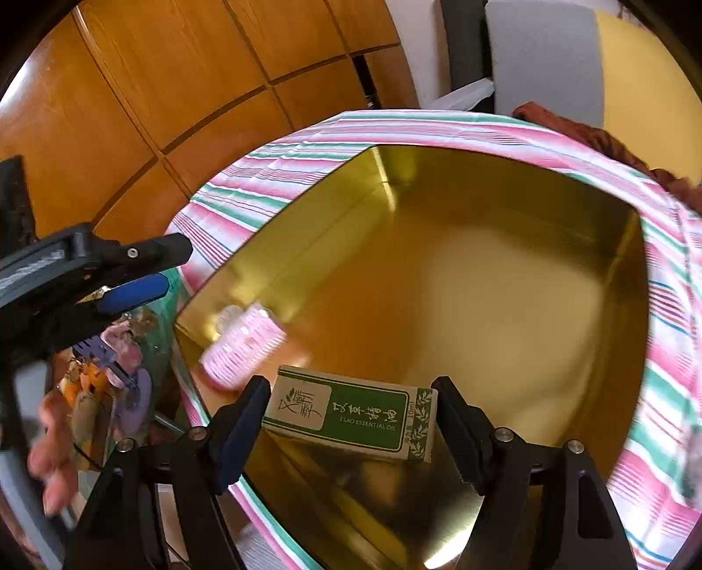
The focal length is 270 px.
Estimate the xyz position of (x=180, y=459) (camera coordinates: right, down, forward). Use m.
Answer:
(-0.048, 0.044, 0.057)

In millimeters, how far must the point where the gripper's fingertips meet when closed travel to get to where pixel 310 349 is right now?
67

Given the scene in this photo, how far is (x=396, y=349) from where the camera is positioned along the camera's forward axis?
0.168 m

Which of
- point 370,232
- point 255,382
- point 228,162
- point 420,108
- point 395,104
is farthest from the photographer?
point 420,108

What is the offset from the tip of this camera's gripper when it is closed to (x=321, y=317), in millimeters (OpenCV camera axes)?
(-22, -28, 74)

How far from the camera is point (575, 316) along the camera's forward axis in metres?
0.131

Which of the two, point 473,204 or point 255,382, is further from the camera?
point 473,204

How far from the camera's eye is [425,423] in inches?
3.65

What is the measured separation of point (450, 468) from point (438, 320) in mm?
93

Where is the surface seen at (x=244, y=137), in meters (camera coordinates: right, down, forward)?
(-0.299, -0.481, 0.618)

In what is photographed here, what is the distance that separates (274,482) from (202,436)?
63mm

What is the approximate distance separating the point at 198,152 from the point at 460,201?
2.197ft

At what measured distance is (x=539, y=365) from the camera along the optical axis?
0.128 m

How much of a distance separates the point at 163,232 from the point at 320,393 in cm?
70.6

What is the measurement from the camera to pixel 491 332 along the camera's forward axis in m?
0.151

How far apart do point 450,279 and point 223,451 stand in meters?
0.172

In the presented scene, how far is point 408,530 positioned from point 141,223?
76.6 centimetres

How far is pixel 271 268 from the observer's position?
9.35 inches

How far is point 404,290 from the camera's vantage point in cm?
19.1

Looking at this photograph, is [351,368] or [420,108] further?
[420,108]

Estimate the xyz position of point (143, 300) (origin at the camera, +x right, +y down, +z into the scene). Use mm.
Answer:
(-139, -4, 144)

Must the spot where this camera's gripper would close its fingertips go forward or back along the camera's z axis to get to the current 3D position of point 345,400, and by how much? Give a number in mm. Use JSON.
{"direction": "back", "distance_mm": 28}

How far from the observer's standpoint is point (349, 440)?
0.092 metres

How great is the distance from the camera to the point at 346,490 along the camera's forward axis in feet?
0.406

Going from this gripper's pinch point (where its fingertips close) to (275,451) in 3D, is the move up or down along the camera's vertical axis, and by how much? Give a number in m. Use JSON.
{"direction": "down", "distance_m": 0.051}

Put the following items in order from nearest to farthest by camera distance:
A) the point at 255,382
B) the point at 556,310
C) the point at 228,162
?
the point at 255,382, the point at 556,310, the point at 228,162
